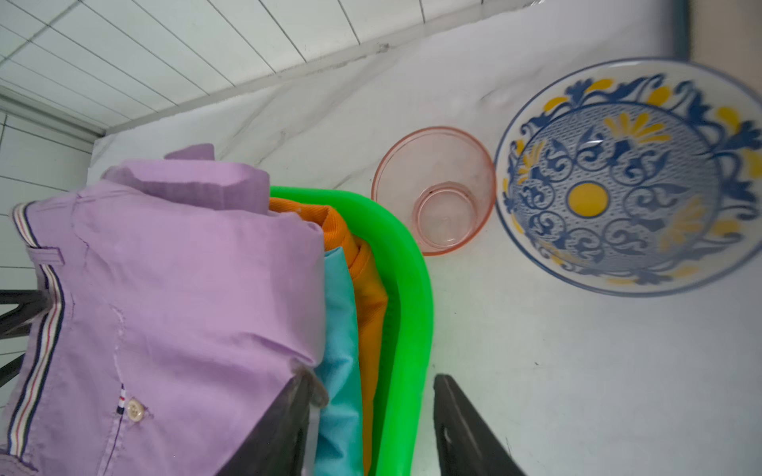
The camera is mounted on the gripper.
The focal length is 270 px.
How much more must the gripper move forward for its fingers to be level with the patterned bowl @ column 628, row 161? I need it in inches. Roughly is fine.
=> The forward offset of the patterned bowl @ column 628, row 161 from the gripper's fingertips along the gripper's axis is 4in.
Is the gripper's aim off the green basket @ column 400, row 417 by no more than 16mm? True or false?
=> false
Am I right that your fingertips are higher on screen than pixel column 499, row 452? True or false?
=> True.
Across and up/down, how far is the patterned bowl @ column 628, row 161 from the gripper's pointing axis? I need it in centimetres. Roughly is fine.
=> In the gripper's frame, pointing the fingers straight at the patterned bowl @ column 628, row 161 calls for a shift of 16cm to the right and 5cm up.
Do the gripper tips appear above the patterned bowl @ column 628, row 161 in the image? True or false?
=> False.
